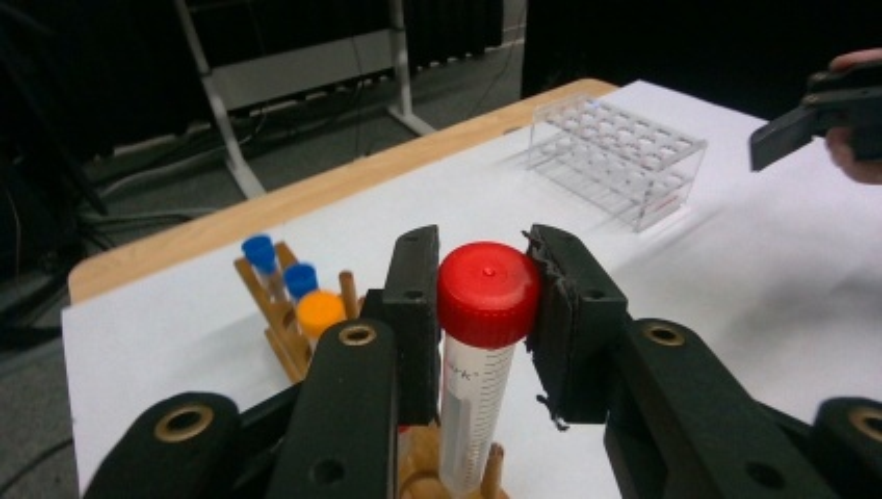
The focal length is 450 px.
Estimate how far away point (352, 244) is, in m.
0.437
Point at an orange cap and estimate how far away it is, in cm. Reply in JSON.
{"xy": [319, 306], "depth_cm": 20.7}
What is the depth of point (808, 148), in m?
0.544
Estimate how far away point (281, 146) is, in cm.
192.0
